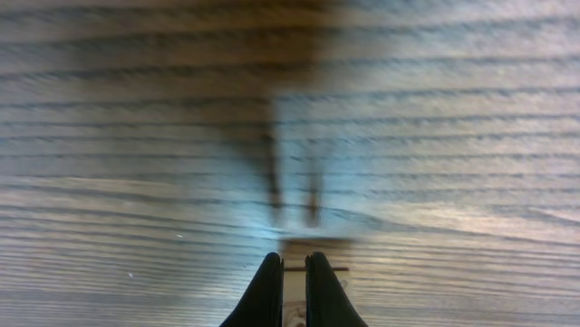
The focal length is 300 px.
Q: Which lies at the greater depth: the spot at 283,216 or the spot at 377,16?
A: The spot at 283,216.
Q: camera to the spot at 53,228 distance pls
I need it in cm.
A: 10.3 cm.
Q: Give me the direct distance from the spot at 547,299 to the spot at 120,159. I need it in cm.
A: 19.0 cm.
